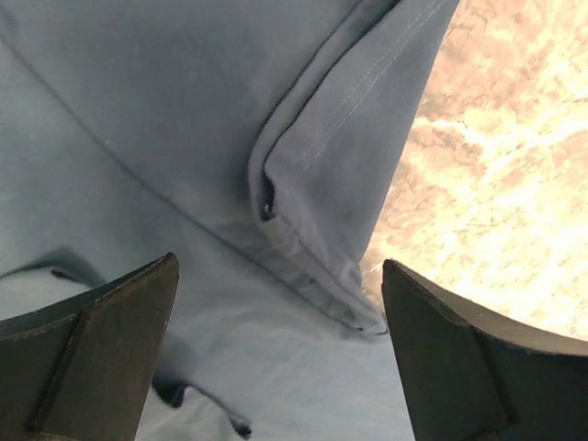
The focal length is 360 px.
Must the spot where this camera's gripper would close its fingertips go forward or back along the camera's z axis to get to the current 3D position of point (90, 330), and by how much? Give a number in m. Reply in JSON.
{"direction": "back", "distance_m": 0.064}

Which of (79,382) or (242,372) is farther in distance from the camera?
(242,372)

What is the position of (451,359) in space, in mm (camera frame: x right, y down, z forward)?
(37, 32, 83)

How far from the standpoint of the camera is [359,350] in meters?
0.25

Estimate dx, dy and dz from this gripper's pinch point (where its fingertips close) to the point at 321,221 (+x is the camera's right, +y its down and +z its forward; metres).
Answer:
(0.020, -0.018, 0.033)

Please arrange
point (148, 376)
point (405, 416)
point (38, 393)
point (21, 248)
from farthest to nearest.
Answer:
1. point (405, 416)
2. point (21, 248)
3. point (148, 376)
4. point (38, 393)

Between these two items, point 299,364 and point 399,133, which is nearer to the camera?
point 399,133

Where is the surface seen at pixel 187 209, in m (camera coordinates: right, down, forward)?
(-0.046, -0.006, 0.157)

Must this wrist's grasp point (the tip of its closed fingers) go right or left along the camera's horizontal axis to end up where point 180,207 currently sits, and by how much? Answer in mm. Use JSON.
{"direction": "left", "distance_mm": 43}

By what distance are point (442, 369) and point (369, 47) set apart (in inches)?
4.86

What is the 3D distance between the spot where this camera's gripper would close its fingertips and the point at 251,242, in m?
0.03

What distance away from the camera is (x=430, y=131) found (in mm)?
177

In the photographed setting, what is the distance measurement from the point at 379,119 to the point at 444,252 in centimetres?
10.4

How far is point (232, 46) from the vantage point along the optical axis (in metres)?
0.13

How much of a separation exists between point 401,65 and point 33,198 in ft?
0.52

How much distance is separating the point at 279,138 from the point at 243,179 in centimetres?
2.4

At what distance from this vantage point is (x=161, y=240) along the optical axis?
0.16 metres

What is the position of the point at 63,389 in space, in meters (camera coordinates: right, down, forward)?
(-0.049, 0.036, 0.076)

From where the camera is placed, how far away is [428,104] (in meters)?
0.17

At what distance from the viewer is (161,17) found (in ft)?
0.39

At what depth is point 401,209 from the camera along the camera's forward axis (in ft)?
0.65

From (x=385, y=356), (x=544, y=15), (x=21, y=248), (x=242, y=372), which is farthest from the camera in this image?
(x=385, y=356)

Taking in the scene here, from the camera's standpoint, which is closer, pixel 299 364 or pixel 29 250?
pixel 29 250

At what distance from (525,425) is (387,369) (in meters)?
0.23

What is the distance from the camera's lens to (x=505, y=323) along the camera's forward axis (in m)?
0.08

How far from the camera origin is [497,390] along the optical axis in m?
0.06

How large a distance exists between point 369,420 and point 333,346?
11.3 cm
